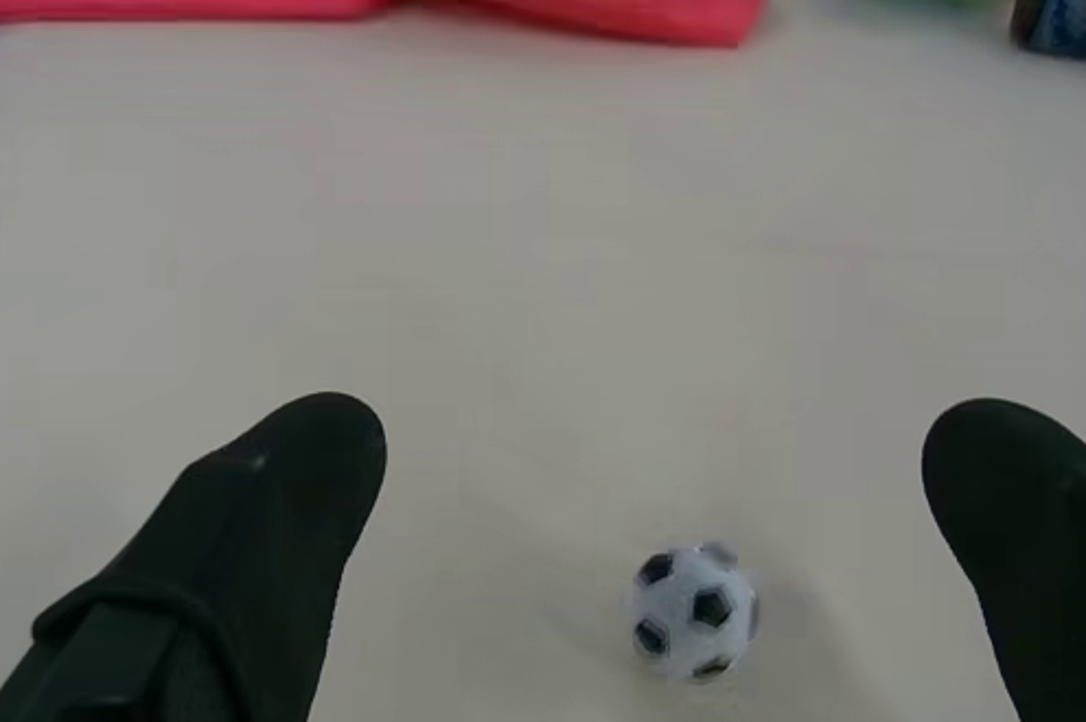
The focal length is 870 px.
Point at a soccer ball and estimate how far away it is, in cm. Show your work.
Pixel: (692, 602)
Edge pixels: (684, 547), (703, 679)
Size in the image = sqrt((703 - 684)^2 + (679 - 547)^2) = 133 px
True size: about 2.3 cm
Depth = focal length * true size / size in the image = 870 * 2.3 / 133 = 15.0 cm
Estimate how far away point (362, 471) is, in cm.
9.9
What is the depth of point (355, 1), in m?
0.414
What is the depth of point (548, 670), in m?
0.147
